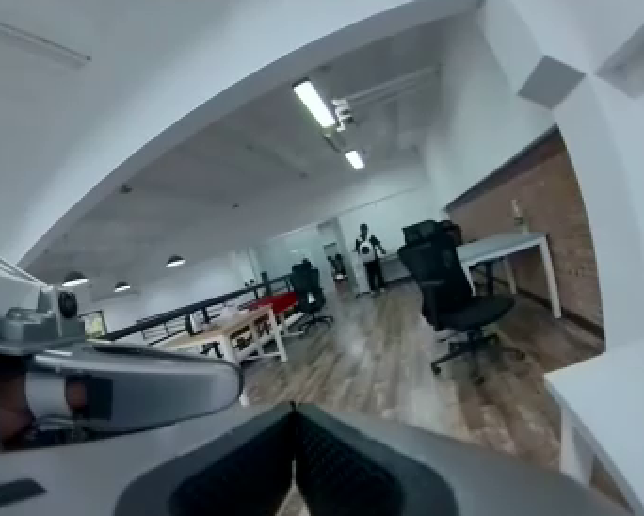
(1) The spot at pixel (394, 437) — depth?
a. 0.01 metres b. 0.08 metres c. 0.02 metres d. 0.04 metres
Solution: b
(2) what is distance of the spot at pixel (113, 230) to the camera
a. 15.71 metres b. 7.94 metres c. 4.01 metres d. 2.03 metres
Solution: c
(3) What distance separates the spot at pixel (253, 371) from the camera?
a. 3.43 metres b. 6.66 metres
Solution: a
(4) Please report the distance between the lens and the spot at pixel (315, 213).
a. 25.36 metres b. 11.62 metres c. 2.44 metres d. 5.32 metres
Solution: d
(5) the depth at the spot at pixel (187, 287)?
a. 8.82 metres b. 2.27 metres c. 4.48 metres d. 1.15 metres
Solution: c
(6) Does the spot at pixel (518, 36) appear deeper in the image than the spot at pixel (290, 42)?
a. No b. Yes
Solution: a
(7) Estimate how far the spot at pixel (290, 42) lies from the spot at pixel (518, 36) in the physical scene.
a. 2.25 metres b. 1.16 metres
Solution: b
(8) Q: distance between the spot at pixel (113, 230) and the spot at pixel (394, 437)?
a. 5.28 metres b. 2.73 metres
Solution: a
